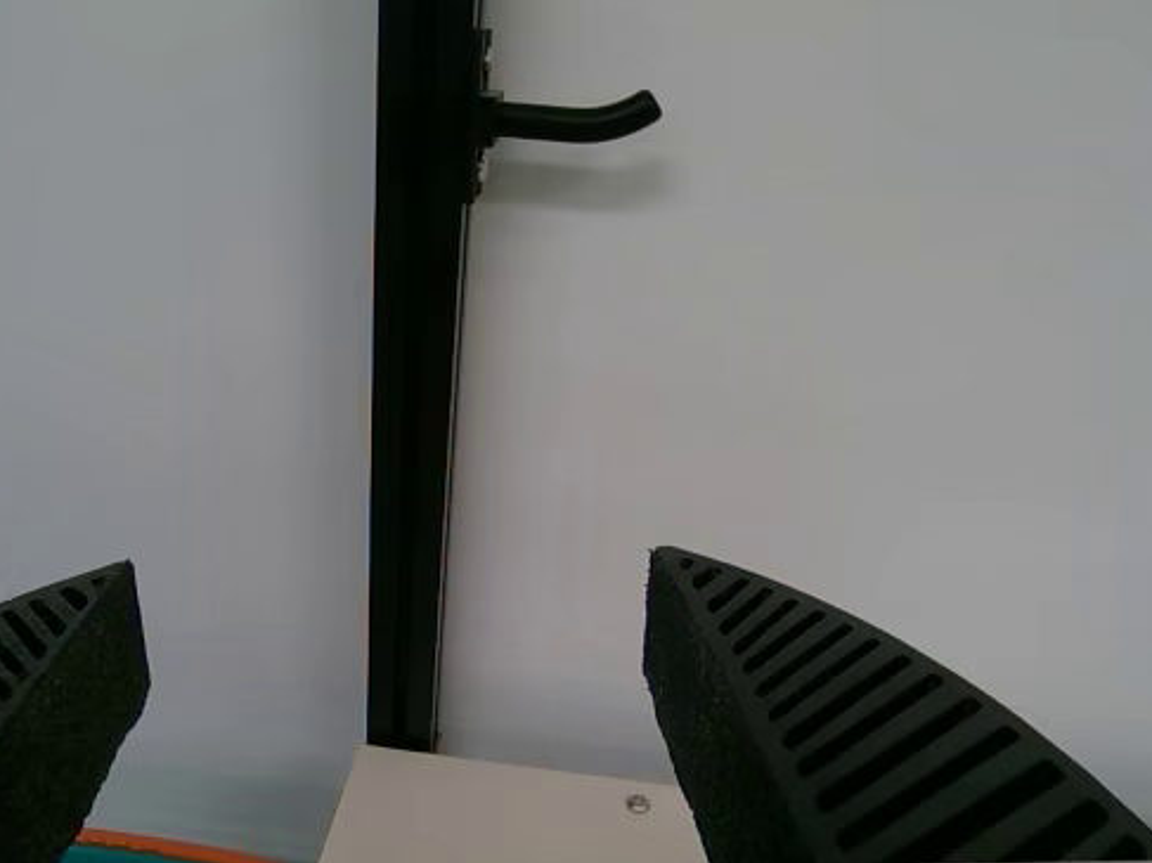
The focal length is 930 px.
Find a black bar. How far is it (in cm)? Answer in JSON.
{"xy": [426, 36], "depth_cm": 38.1}
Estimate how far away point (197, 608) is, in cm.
58.5
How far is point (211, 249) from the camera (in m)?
0.472
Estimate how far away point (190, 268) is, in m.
0.478
